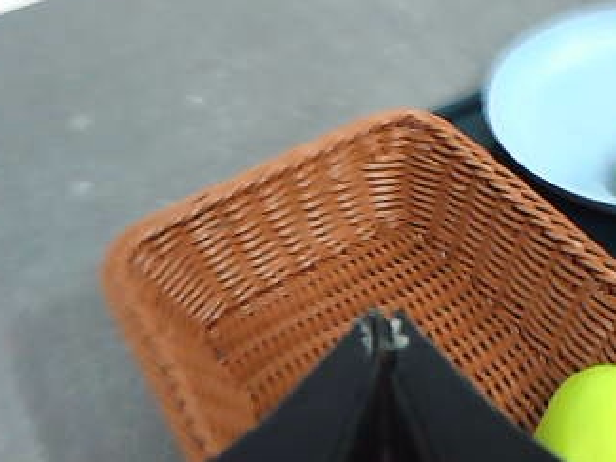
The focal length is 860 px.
Prompt: Is the basket near 331,261 nearer to the camera than pixel 358,59, or the other way round? Reply in plain English.
Response: Of the basket near 331,261 and pixel 358,59, the one nearer the lens is the basket near 331,261.

Prompt: Seen from the camera, which is farther off, pixel 597,386 or pixel 533,115? Reply in plain English.
Response: Of pixel 597,386 and pixel 533,115, the one with the larger depth is pixel 533,115.

Prompt: Pixel 540,457 vs pixel 225,103: is the first one farther from the camera? Return a boolean.
Response: false

Prompt: Check whether pixel 135,310 lies at a greater depth than pixel 533,57. Return a boolean.
Response: false

Prompt: distance from pixel 533,115 to the basket near 331,261? I need it in cm. Reply in plain English.
Response: Measured in 3D, the distance from pixel 533,115 to the basket near 331,261 is 17.0 centimeters.

